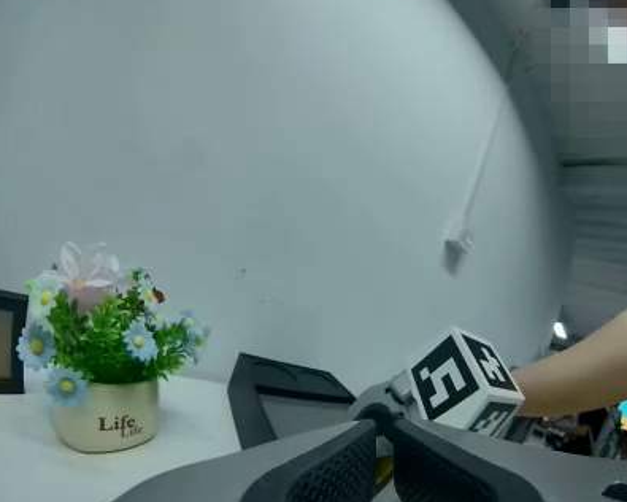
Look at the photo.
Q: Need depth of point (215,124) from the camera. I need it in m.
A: 0.435
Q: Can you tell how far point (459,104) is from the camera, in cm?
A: 68.8
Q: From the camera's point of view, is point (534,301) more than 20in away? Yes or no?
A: yes
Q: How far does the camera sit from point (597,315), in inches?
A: 69.2
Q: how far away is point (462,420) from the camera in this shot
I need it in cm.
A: 10.7
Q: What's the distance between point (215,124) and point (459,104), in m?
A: 0.749
